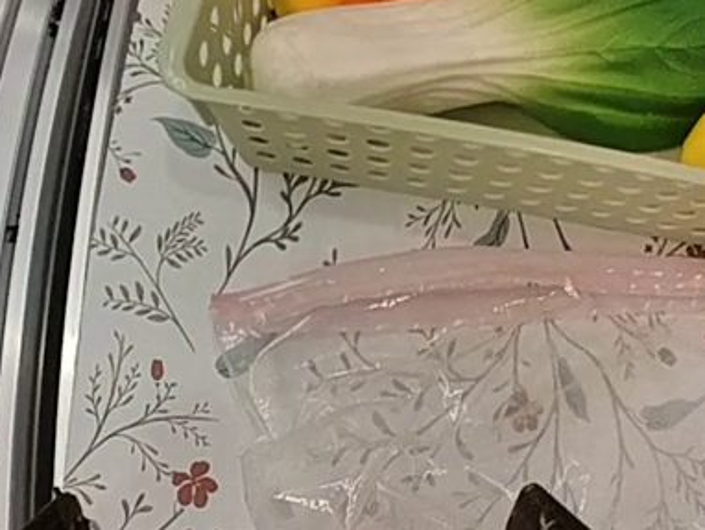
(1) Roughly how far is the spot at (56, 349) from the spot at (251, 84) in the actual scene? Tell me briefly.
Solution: As the crow flies, the spot at (56, 349) to the spot at (251, 84) is 14.0 centimeters.
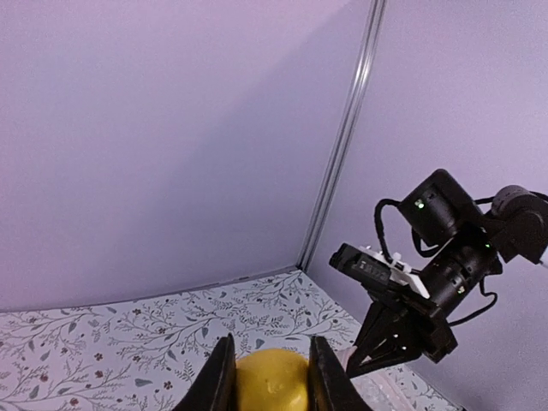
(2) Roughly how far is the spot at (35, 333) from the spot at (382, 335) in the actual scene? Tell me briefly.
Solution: As the crow flies, the spot at (35, 333) to the spot at (382, 335) is 60.6 centimeters.
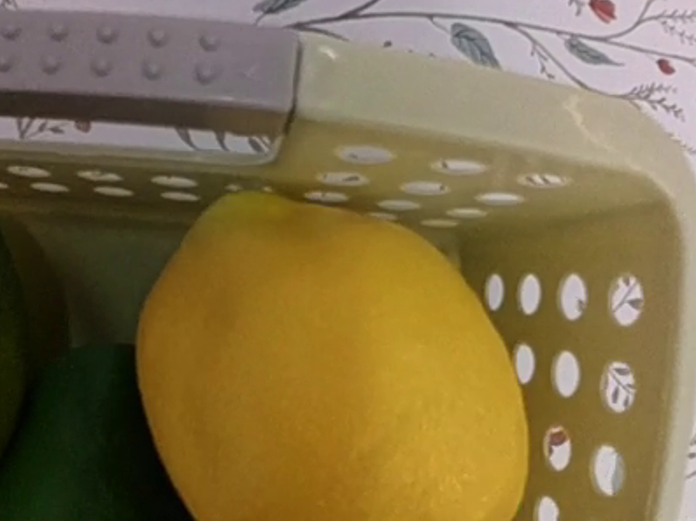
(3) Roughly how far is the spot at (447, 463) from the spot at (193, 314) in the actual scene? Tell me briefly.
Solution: As the crow flies, the spot at (447, 463) to the spot at (193, 314) is 4.5 centimeters.
